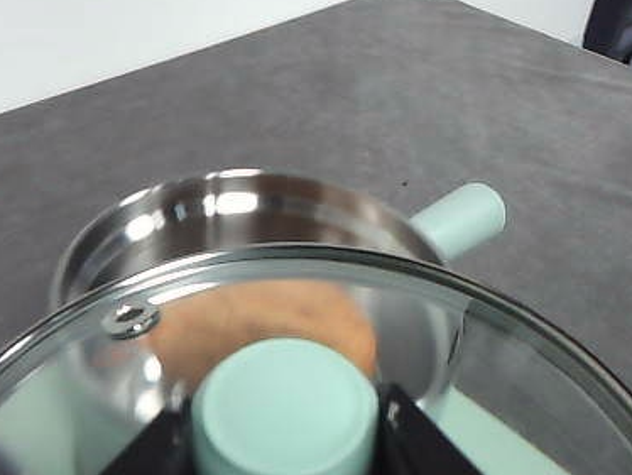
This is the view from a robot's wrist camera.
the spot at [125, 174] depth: 58.4 centimeters
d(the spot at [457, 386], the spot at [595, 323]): 34.3 centimeters
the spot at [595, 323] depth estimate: 50.7 centimeters
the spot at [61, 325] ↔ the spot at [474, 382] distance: 10.2 centimeters
